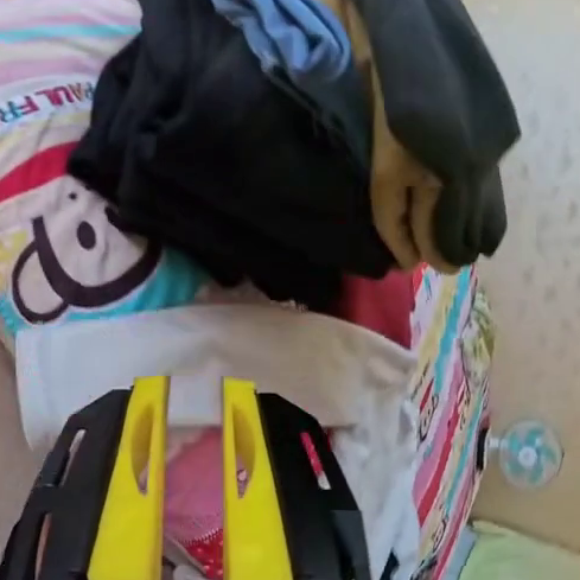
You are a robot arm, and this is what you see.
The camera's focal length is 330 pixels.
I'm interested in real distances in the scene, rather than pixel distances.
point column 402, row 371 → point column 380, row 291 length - 158 mm
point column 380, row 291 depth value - 542 mm
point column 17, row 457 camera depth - 593 mm
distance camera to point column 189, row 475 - 313 mm
